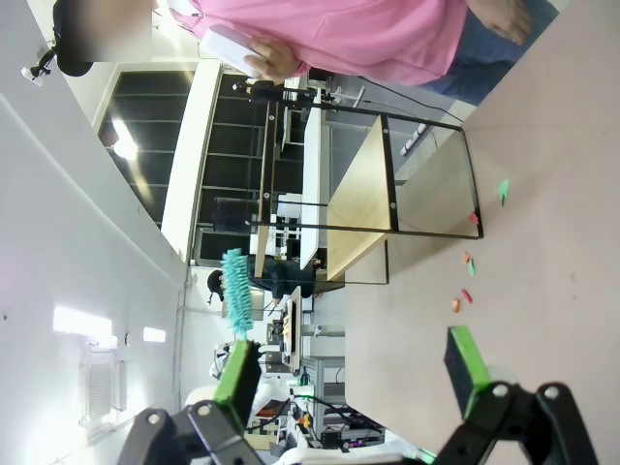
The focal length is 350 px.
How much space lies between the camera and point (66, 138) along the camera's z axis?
7.135ft

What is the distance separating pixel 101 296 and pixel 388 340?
10.131 feet

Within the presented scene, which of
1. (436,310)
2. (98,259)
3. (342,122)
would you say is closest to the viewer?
(436,310)

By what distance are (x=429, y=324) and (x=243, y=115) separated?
210.02 inches

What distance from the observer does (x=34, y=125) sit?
1.745m

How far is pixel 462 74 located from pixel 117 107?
5631mm

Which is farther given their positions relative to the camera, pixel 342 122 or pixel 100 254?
pixel 100 254

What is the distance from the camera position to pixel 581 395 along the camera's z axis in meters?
0.271

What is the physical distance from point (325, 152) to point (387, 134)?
2016 millimetres

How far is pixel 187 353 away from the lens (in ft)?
16.817

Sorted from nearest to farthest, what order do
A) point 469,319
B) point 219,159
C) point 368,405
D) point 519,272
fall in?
point 519,272
point 469,319
point 368,405
point 219,159

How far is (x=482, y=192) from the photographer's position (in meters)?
0.523

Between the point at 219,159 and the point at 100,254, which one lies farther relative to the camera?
the point at 219,159

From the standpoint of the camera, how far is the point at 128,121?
4.851 meters

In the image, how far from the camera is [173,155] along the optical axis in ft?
16.341

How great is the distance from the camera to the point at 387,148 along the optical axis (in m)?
0.517

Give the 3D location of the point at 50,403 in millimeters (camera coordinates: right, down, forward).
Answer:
(-1957, 1241, 2030)

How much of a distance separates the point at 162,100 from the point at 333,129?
3722 millimetres

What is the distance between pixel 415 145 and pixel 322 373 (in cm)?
209.0

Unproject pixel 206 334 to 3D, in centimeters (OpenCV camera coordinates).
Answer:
(-149.8, 141.6, 521.1)

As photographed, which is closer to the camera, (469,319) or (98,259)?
(469,319)

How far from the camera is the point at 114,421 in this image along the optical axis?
309.7cm

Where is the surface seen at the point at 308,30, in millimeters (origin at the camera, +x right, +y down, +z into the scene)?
(8, -370, 539)
